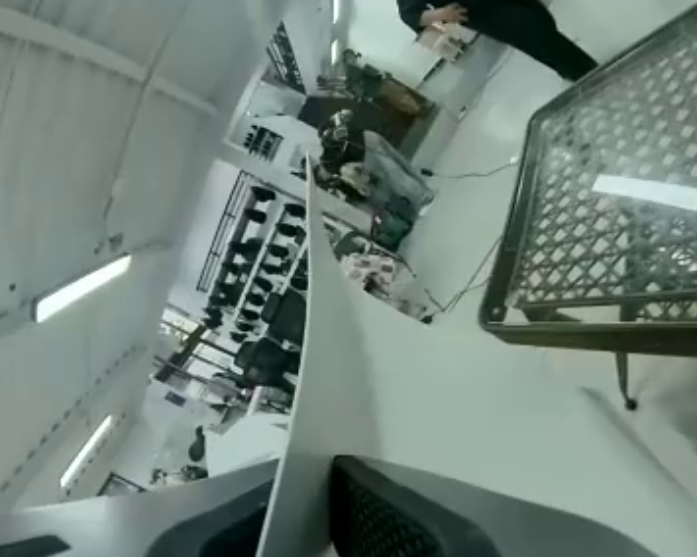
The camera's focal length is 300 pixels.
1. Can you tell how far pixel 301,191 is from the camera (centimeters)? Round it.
Approximately 375 centimeters
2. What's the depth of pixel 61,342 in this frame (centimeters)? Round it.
Approximately 225 centimeters
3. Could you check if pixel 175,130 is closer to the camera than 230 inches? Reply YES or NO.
YES
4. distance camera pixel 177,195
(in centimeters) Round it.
Approximately 372 centimeters
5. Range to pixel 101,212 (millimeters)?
Approximately 2282 millimeters
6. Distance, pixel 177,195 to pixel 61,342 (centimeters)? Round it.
Approximately 239 centimeters
